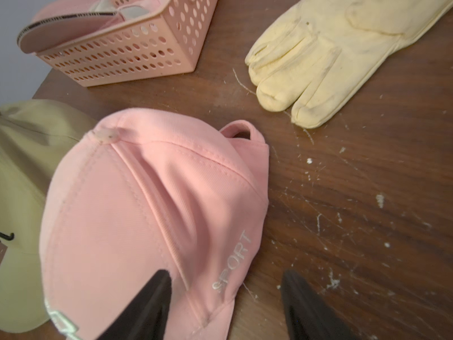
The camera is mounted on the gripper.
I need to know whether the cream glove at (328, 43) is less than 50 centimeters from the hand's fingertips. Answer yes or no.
yes
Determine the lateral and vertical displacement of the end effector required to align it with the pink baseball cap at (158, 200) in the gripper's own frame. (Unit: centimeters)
left 3.4 centimeters and up 2.5 centimeters
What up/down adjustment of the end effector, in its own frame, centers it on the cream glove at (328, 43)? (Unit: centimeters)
up 11.0 centimeters
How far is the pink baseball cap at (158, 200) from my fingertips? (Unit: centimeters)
5.1 centimeters
